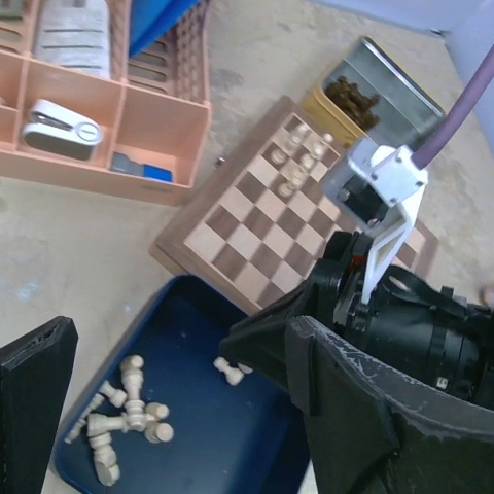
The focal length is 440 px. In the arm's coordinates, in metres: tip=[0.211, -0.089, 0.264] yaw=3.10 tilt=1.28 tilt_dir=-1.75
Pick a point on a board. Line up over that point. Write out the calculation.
Board: at (246, 237)
Where the gripper would land: (71, 398)
Gap right in the image ~ 0.152 m
Gap up in the image ~ 0.163 m
Image right, in the arm's axes = (cos(yaw), sin(yaw)) = (cos(3.10), sin(3.10)) = (-0.999, 0.042)
Image up, in the arm's axes = (-sin(yaw), cos(yaw)) = (-0.042, -0.999)
Move = gap right * image right + gap up * image up = 0.152 * (-0.999, 0.042) + 0.163 * (-0.042, -0.999) = (-0.159, -0.156) m
New position = tip + move = (0.211, -0.089) + (-0.159, -0.156) = (0.052, -0.245) m
Length of the move = sqrt((-0.159)**2 + (-0.156)**2) = 0.223 m
Lined up already (within 0.02 m)? 0.223 >= 0.02, so no
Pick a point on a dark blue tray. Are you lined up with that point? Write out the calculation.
Dark blue tray: at (237, 450)
Where the gripper would land: (71, 398)
Gap right in the image ~ 0.152 m
Gap up in the image ~ -0.039 m
Image right, in the arm's axes = (cos(yaw), sin(yaw)) = (cos(3.10), sin(3.10)) = (-0.999, 0.042)
Image up, in the arm's axes = (-sin(yaw), cos(yaw)) = (-0.042, -0.999)
Move = gap right * image right + gap up * image up = 0.152 * (-0.999, 0.042) + (-0.039) * (-0.042, -0.999) = (-0.150, 0.045) m
New position = tip + move = (0.211, -0.089) + (-0.150, 0.045) = (0.061, -0.044) m
Length of the move = sqrt((-0.150)**2 + 0.045**2) = 0.157 m
Lined up (within 0.02 m)? 0.157 >= 0.02, so no
